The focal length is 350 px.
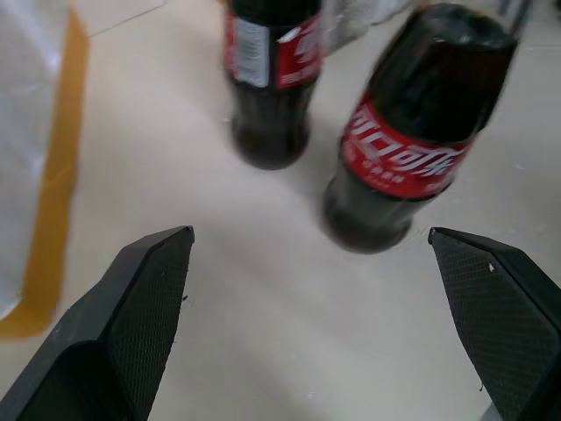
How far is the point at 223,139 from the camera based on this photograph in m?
0.253

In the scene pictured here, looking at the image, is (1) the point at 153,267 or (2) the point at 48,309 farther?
(2) the point at 48,309

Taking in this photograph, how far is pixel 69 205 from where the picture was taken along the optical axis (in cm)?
22.2

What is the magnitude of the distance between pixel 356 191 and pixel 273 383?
0.109 meters

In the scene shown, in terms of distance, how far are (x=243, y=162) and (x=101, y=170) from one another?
99 mm

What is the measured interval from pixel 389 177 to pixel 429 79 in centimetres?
4.4

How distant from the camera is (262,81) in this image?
7.02 inches

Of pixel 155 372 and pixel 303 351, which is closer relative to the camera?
pixel 155 372

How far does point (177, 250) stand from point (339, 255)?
0.141m

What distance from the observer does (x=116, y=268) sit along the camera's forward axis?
0.071 metres

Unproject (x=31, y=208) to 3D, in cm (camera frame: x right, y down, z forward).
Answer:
(-13.5, -0.2, 18.5)

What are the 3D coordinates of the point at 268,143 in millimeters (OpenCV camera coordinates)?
(-8, -46, 230)

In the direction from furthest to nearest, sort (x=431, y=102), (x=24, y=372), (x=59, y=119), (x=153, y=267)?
(x=59, y=119) → (x=431, y=102) → (x=153, y=267) → (x=24, y=372)

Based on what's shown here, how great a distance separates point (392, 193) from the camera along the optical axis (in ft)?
0.513

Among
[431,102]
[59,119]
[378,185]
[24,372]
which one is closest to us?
[24,372]

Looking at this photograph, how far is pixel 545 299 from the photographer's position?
6.2 centimetres

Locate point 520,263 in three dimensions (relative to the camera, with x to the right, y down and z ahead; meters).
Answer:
(0.050, 0.011, 0.072)

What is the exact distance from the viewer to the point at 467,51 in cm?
10.9

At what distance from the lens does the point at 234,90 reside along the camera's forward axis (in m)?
0.196

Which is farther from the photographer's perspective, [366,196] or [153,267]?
[366,196]

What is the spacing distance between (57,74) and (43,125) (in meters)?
0.046

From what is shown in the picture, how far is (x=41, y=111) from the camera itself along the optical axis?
20.4 cm

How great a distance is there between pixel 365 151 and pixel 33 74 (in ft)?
0.653
